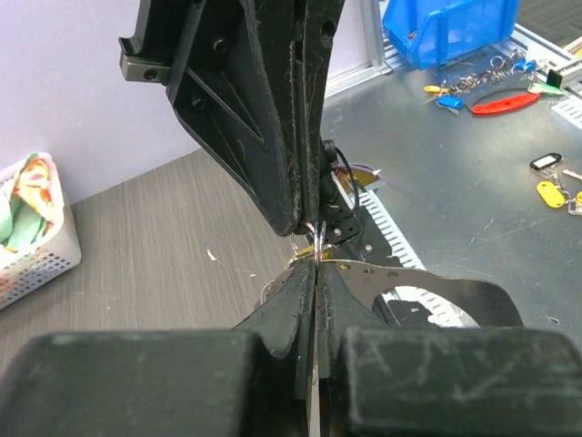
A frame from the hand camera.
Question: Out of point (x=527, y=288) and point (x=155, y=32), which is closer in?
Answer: point (x=155, y=32)

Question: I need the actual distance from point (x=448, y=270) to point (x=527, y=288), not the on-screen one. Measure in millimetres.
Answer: 96 millimeters

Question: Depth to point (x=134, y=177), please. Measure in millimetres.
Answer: 842 millimeters

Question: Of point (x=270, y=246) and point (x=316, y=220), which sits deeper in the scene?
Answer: point (x=270, y=246)

